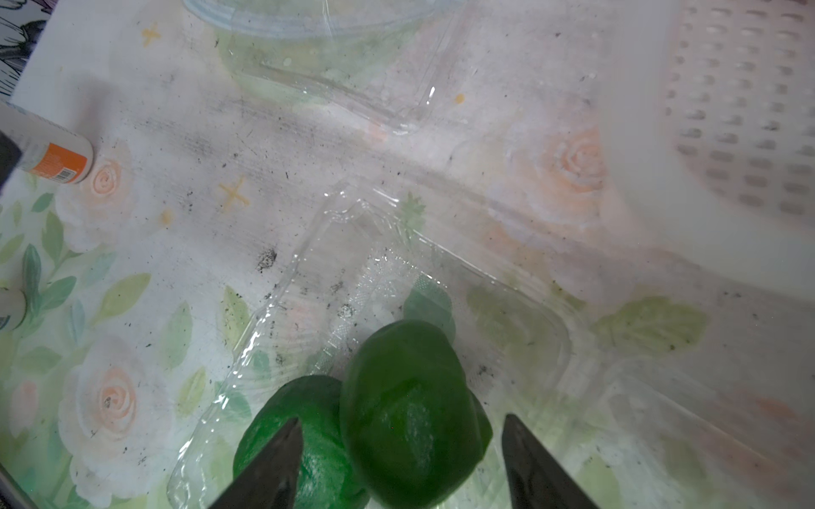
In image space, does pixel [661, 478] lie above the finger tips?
no
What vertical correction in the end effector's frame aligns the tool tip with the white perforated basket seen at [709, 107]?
9.0 centimeters up
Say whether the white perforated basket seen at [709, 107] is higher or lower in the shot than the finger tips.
higher
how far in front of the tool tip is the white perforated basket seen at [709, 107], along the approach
10.8 centimeters
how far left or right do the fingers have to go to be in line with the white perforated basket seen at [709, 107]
16.2 centimeters to the right
